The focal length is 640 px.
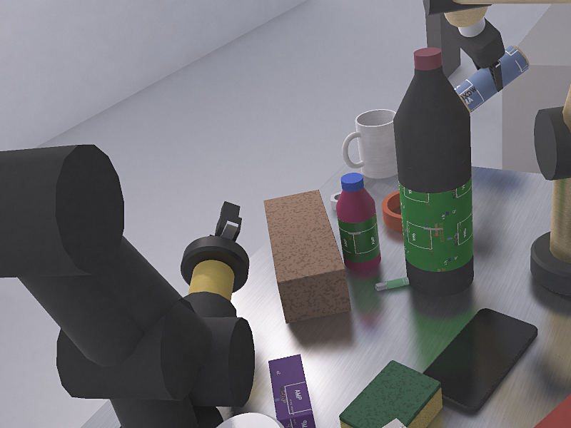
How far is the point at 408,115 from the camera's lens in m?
0.730

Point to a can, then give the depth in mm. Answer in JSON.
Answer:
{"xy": [484, 81], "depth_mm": 1144}

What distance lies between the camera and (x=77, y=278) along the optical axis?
47.6cm

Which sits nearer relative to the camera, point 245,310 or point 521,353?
point 521,353

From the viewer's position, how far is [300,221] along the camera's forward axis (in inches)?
36.23

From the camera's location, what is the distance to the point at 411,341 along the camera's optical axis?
77.3 centimetres

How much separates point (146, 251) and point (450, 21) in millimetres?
1794

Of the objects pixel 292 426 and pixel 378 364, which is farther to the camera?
pixel 378 364

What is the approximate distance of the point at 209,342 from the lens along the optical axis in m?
0.640

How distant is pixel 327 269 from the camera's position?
81.1 centimetres

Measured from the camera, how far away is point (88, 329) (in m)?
0.515

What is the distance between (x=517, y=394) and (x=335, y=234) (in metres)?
0.396

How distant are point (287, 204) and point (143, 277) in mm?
456

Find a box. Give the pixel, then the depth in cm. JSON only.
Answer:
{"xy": [291, 392], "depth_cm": 69.4}

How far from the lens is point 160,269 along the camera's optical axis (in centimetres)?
239.7

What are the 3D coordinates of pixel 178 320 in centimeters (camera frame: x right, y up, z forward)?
(-9.7, -9.7, 58.4)

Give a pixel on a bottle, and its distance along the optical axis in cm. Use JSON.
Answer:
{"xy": [435, 180], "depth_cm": 74.8}

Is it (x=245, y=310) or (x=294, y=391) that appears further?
(x=245, y=310)

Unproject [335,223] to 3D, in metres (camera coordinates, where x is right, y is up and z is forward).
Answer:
(0.079, -0.015, 1.029)

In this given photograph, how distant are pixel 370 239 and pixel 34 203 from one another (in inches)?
21.70
